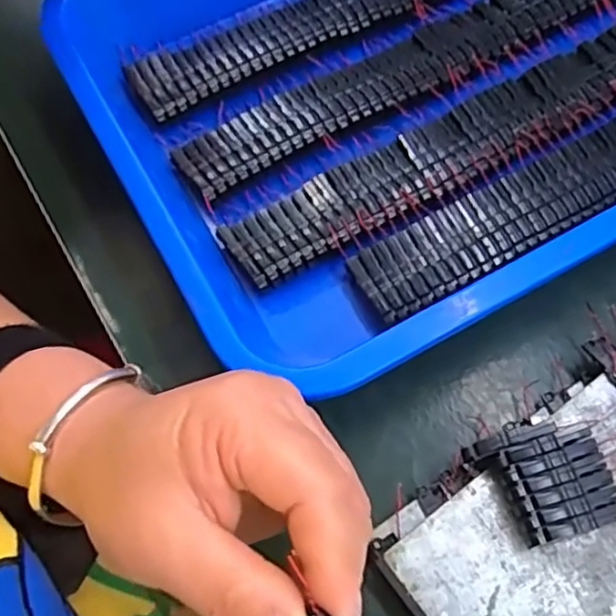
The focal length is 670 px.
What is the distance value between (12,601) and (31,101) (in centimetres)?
29.2

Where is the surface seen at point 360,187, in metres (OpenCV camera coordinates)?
(0.027, -0.057, 0.326)

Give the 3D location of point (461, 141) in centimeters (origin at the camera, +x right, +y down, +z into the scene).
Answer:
(7.6, -8.0, 33.0)

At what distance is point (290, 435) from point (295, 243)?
5.98 inches

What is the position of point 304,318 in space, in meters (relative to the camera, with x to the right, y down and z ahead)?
(0.000, 0.006, 0.317)

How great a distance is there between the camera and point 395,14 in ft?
1.228

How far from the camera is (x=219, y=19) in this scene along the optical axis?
0.398 m

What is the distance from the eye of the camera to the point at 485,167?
32.6 cm

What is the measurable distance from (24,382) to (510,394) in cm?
19.7

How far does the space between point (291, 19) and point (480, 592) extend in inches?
12.00

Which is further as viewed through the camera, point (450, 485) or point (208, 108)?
point (208, 108)

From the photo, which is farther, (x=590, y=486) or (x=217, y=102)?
(x=217, y=102)

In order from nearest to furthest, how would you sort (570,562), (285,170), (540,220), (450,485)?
(570,562)
(450,485)
(540,220)
(285,170)

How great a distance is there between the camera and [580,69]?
34.4 cm

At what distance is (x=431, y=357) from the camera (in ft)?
0.999

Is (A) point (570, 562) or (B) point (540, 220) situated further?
(B) point (540, 220)

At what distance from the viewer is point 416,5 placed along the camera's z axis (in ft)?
1.227

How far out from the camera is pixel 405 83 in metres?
0.347

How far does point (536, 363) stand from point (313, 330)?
4.10 inches

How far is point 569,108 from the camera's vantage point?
13.10 inches

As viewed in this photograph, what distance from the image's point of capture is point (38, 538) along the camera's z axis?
0.265 meters

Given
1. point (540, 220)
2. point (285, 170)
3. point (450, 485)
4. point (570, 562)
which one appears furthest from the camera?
point (285, 170)

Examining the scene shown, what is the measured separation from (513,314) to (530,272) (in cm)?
4.0
